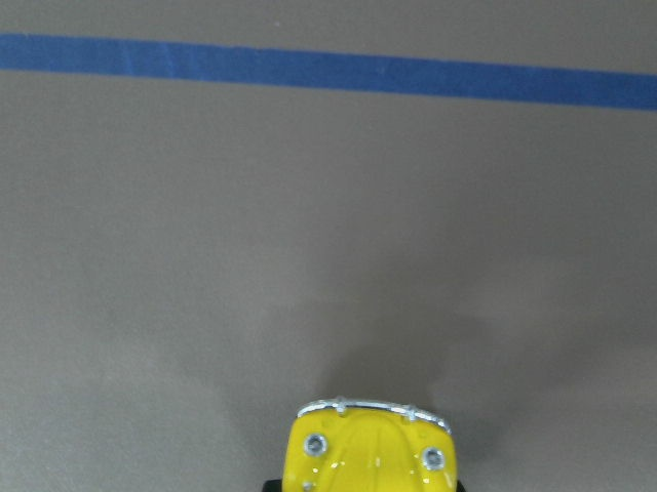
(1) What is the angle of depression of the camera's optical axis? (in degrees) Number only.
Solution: 78
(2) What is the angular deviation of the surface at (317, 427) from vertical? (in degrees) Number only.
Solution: 39
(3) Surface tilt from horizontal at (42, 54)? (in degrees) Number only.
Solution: 0
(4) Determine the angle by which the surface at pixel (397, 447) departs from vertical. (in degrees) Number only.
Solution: 48
